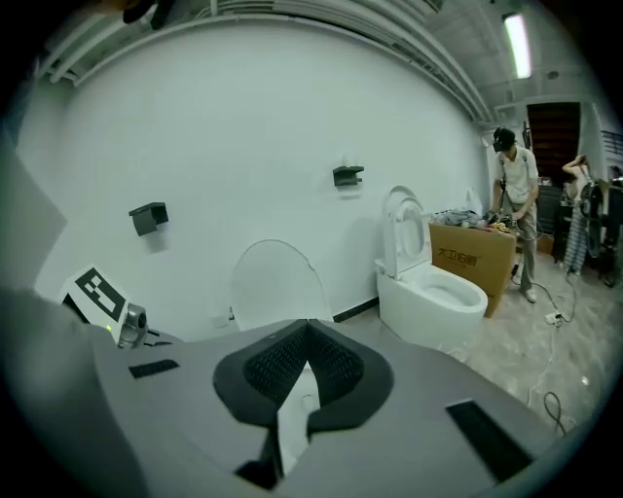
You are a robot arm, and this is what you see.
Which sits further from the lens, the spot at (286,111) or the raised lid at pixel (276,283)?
the spot at (286,111)
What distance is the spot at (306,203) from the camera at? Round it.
0.81 m
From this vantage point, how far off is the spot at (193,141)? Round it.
0.53 m
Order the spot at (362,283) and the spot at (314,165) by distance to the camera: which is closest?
the spot at (314,165)
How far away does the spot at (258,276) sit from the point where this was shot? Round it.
0.49 m
